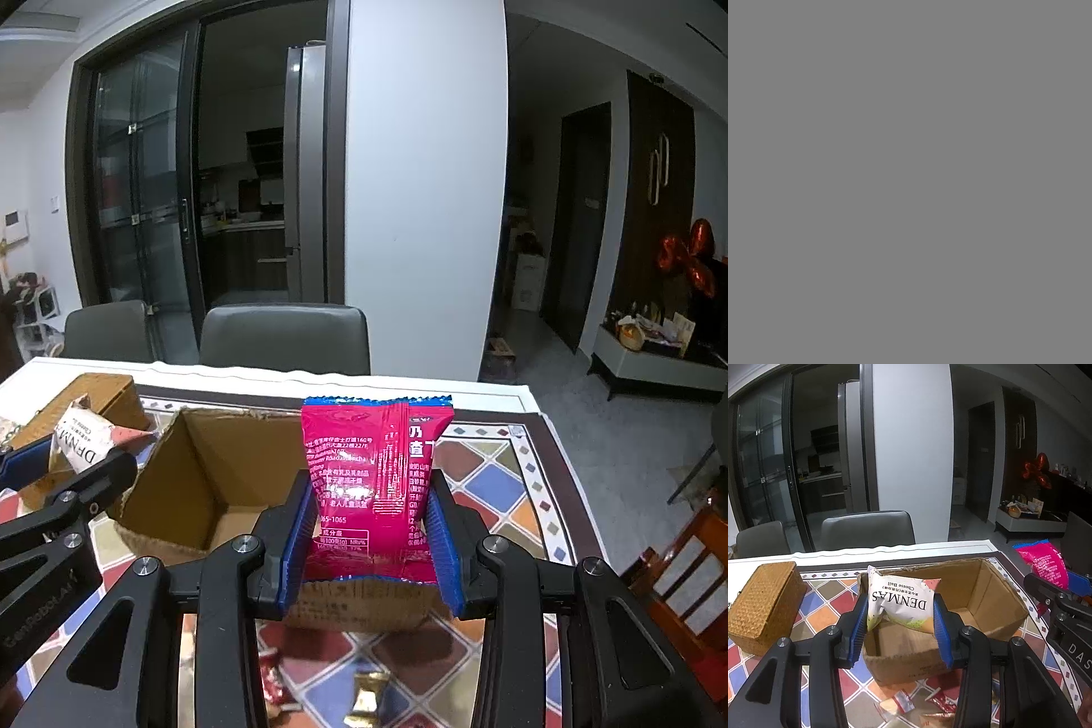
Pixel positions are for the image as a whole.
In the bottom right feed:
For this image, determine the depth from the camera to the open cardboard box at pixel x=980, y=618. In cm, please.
32.4cm
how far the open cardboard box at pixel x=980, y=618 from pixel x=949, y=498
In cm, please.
118.8cm
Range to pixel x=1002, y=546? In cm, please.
206.8cm
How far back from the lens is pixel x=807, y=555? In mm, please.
591mm
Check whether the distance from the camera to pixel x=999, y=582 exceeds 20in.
no
